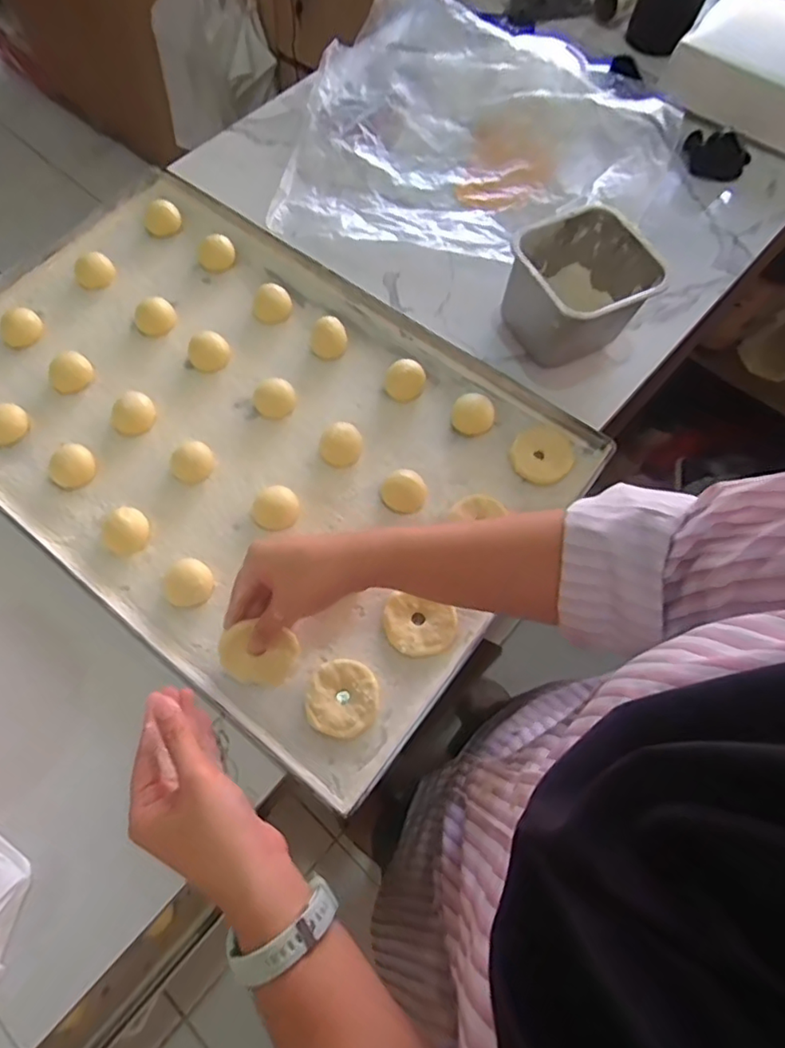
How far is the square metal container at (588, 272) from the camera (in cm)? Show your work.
Edge pixels: (509, 333), (636, 230)
Physical span ≈ 16.2 cm
Span in the image = sqrt((636 - 509)^2 + (333 - 230)^2) = 164 px
Focal length ≈ 570 px
Depth = focal length * physical span / span in the image = 570 * 16.2 / 164 = 56.3 cm
